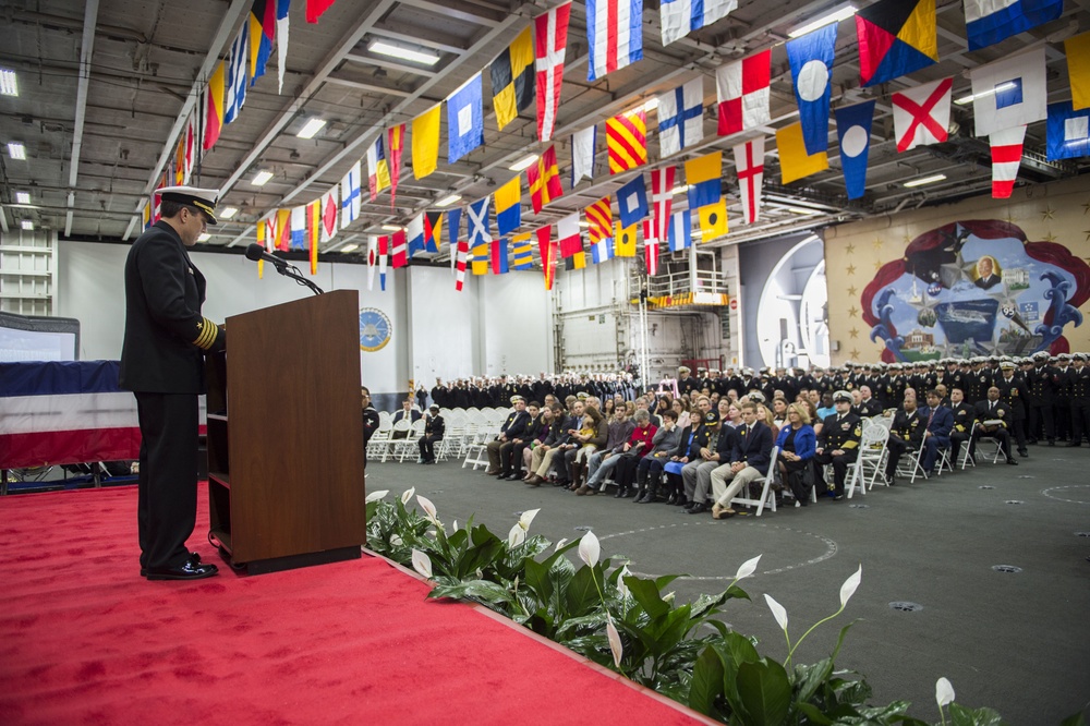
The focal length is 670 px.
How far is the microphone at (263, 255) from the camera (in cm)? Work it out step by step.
Edges: (244, 253), (288, 265)
Actual size across the line of sight ≈ 19.2 cm
Size in pixels = √((288 - 244)² + (265 - 253)²) = 46 px
Depth = focal length × actual size / size in pixels = 670 × 19.2 / 46 = 279.7 cm
